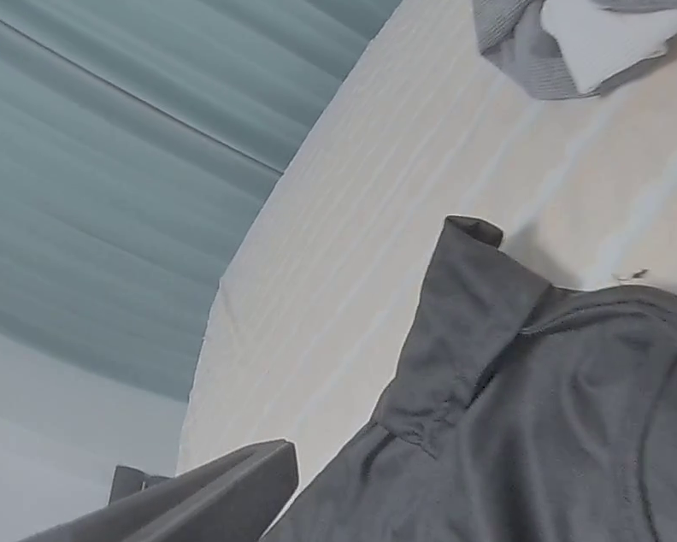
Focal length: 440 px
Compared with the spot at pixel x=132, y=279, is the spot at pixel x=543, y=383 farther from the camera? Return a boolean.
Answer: false
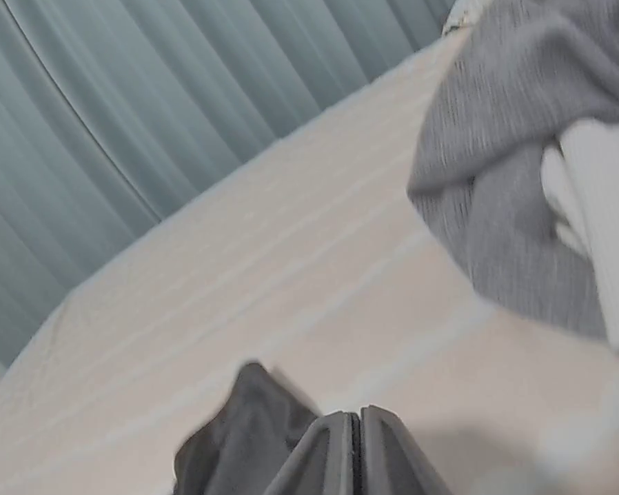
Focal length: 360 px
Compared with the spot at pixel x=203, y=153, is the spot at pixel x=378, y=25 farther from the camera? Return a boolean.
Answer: false
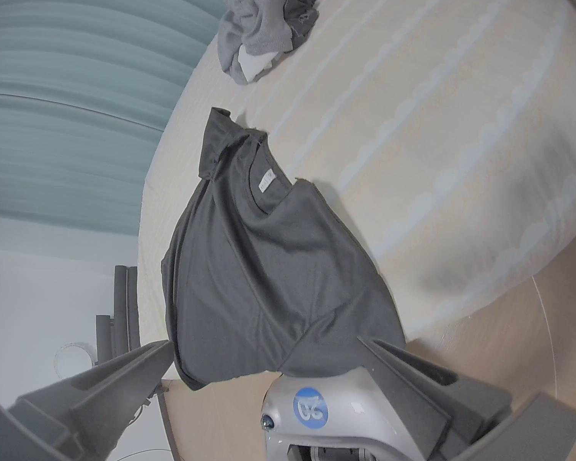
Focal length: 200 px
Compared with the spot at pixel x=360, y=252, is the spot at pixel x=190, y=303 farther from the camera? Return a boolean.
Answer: true
